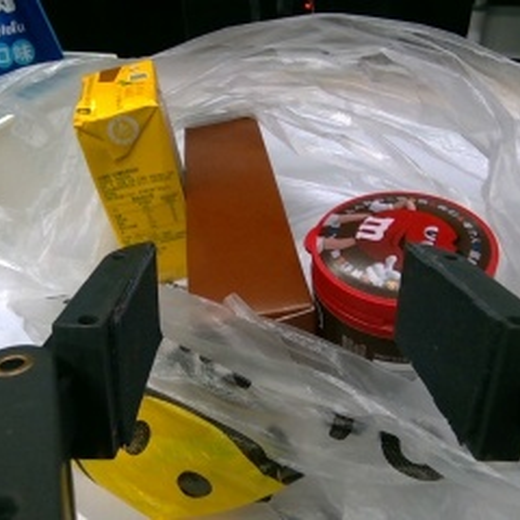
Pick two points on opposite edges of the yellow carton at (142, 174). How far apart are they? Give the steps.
Real size: about 4.2 cm
Endpoints: (96, 186), (178, 165)
Size in the image = sqrt((178 - 96)^2 + (186 - 165)^2) = 85 px
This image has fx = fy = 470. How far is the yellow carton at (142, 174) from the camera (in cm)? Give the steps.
Distance from the camera = focal length * real size / size in the image = 470 * 4.2 / 85 = 23.2 cm
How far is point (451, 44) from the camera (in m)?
0.219
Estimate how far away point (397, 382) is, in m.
0.153
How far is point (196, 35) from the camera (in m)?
1.515
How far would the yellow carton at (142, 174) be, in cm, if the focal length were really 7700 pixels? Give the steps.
Distance from the camera = focal length * real size / size in the image = 7700 * 4.2 / 85 = 380.5 cm
